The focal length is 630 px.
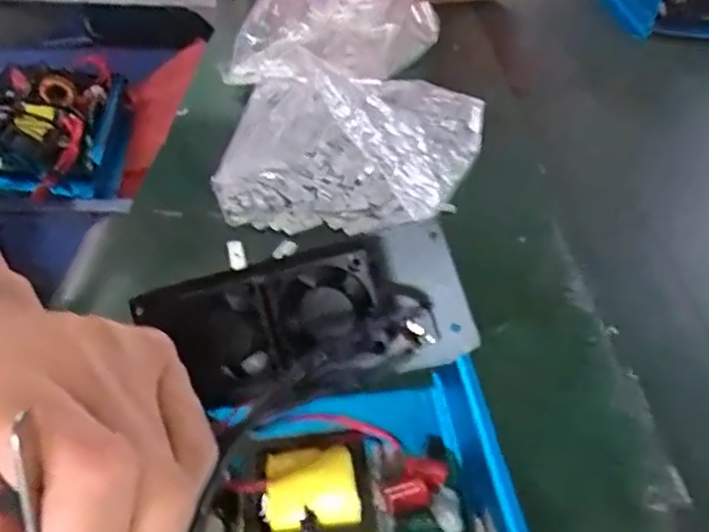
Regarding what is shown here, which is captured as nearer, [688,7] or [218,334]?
[218,334]

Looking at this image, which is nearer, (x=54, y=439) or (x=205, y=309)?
(x=54, y=439)

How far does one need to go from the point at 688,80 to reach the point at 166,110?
28.61 inches

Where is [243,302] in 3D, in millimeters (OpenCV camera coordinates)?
(-42, 14, 244)

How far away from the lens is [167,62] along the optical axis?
0.882 meters

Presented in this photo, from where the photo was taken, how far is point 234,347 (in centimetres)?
25.1

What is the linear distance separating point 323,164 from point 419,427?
0.223 metres

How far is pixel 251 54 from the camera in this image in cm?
55.6

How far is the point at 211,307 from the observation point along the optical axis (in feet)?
0.817

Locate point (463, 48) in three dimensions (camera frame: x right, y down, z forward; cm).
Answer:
(11.4, -22.6, 65.1)

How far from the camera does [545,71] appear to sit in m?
0.850

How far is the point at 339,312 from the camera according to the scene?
23.6 centimetres

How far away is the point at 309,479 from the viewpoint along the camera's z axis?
209 millimetres

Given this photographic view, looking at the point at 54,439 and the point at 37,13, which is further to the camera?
the point at 37,13

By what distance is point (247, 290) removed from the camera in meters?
0.244

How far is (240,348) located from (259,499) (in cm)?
6.4

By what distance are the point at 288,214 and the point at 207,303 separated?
160 mm

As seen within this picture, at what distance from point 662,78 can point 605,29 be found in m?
0.142

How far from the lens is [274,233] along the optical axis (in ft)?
1.287

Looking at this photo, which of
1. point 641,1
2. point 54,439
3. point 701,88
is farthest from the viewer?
point 701,88

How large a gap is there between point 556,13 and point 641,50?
0.130 metres

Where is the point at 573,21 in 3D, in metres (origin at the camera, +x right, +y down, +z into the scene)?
(0.253, -0.282, 0.713)

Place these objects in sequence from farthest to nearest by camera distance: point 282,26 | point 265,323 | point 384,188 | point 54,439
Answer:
1. point 282,26
2. point 384,188
3. point 265,323
4. point 54,439
